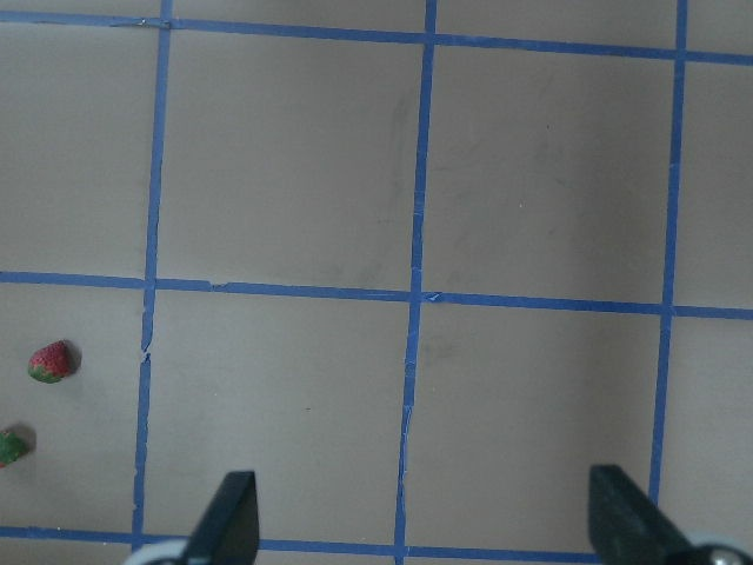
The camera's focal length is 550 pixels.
Is the strawberry at column 48, row 364 at a distance of less than 40 inches from the tips of the gripper fingers? Answer: yes
